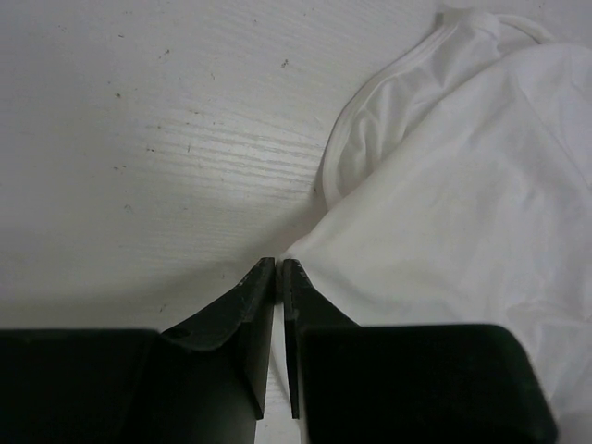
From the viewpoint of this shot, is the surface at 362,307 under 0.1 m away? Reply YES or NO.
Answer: NO.
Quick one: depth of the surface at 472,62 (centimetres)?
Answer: Approx. 23.7 cm.
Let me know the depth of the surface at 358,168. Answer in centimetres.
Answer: Approx. 20.0 cm.
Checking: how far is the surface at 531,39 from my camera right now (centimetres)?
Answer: Approx. 26.5 cm.
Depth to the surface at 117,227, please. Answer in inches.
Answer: Approx. 5.9 in.
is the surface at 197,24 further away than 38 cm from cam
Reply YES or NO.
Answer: NO.
